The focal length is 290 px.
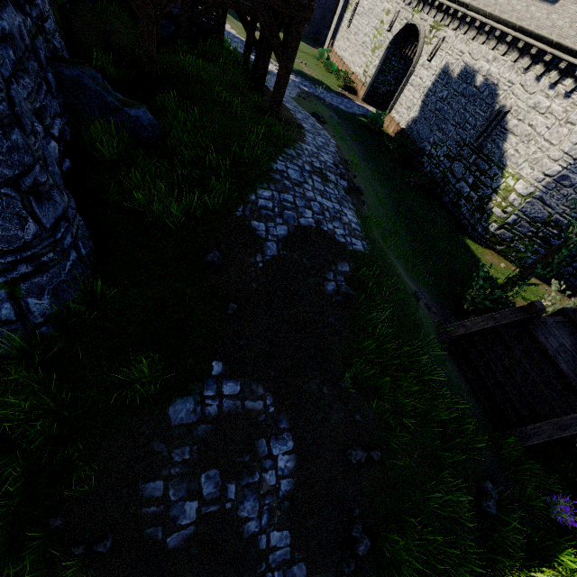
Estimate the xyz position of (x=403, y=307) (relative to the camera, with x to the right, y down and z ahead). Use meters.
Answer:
(2.90, 0.49, 7.27)

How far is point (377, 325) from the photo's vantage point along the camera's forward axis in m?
6.46

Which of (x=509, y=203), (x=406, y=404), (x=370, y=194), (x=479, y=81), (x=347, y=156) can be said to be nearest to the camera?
(x=406, y=404)

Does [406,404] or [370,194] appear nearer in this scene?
[406,404]

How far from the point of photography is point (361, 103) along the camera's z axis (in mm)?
27766

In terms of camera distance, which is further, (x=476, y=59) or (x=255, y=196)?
(x=476, y=59)

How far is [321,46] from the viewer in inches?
1473

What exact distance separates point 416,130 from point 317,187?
18737mm

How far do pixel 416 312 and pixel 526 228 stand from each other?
1320 centimetres

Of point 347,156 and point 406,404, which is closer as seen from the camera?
point 406,404

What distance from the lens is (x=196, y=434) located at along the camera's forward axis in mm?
4695

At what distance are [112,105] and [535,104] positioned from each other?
19.4 meters

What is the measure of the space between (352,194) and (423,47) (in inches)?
829

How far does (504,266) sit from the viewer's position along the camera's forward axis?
1623 centimetres

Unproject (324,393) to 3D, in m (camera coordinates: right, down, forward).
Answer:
(0.68, 2.01, 5.52)

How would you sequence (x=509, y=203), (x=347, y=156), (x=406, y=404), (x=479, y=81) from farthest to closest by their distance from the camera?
(x=479, y=81) → (x=509, y=203) → (x=347, y=156) → (x=406, y=404)

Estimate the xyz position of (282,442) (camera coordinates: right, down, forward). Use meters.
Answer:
(-0.10, 2.71, 5.08)

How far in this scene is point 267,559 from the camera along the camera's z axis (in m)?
4.47

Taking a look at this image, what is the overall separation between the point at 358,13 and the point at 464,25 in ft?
54.2

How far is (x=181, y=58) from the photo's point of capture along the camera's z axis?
10.1 meters

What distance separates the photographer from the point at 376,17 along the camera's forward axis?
88.9 ft

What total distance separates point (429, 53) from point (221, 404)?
27.3m

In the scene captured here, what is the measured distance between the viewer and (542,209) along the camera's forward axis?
15.0 metres
